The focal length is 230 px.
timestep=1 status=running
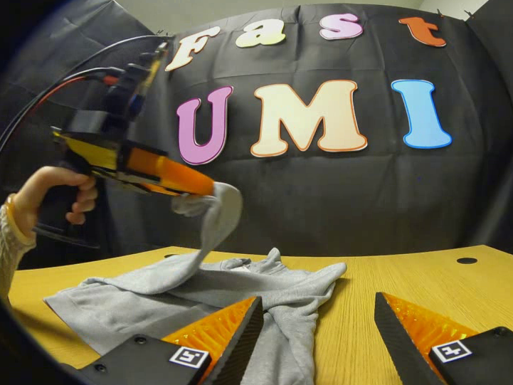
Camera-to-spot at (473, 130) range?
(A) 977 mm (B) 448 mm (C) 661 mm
(B)

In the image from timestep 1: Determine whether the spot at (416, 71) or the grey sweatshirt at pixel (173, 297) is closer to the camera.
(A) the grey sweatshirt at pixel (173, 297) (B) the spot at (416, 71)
(A)

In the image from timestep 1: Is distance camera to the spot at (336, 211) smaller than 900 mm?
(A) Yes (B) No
(A)

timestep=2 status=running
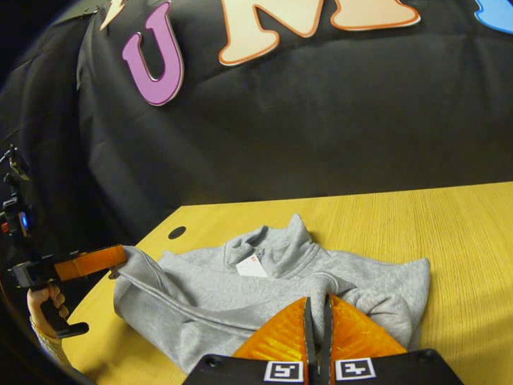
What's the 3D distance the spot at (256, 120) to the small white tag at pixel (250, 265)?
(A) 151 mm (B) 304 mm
(B)

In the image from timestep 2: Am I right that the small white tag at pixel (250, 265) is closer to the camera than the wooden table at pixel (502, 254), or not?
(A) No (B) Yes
(A)

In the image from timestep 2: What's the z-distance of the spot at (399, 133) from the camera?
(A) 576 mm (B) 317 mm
(B)

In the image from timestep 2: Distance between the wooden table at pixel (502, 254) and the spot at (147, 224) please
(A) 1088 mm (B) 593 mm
(A)

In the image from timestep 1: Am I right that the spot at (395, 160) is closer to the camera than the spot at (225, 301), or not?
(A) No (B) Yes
(A)

